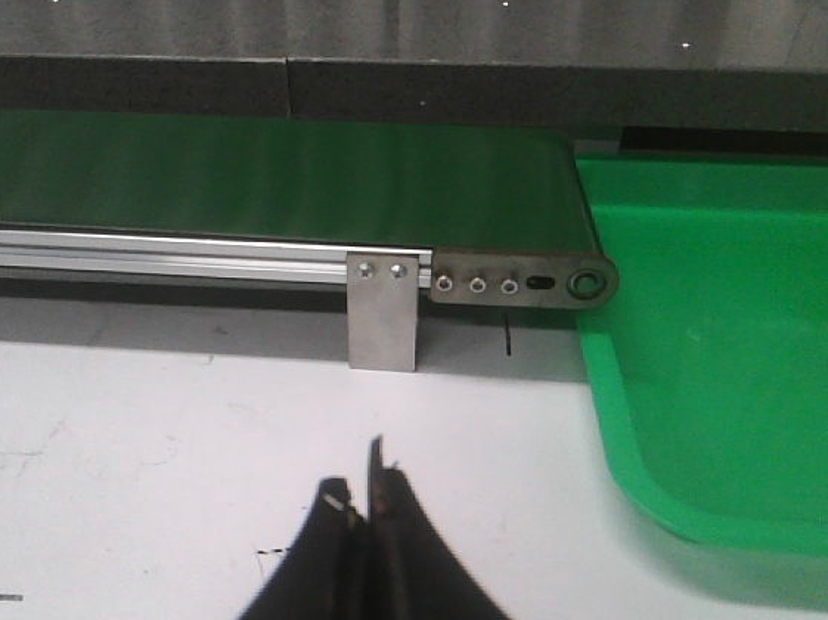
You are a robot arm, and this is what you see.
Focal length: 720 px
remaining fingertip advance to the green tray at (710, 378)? 23.1 centimetres ahead.
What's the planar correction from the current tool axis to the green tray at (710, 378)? To line the gripper up with the green tray at (710, 378) in its own frame, it should move 17.1 centimetres to the right and 7.7 centimetres down.
